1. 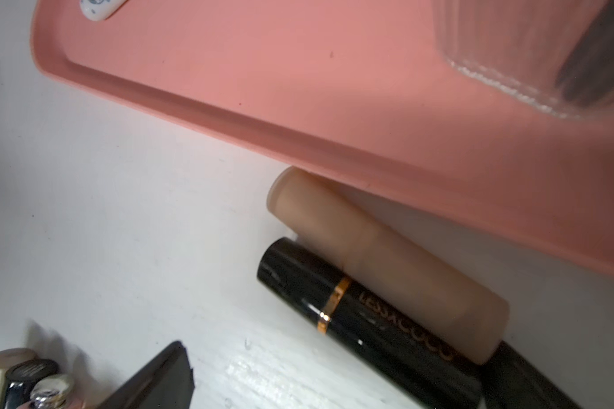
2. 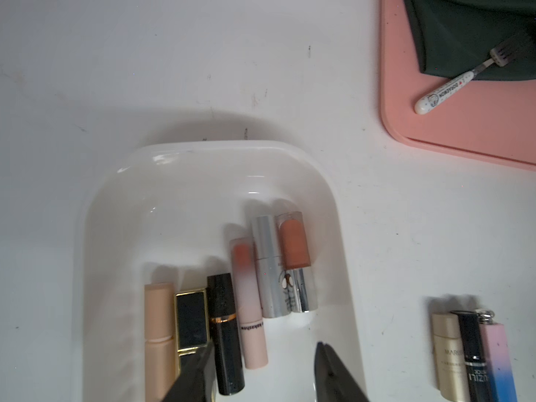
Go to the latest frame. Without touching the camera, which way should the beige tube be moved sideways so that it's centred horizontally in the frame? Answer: right
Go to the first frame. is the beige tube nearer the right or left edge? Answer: right
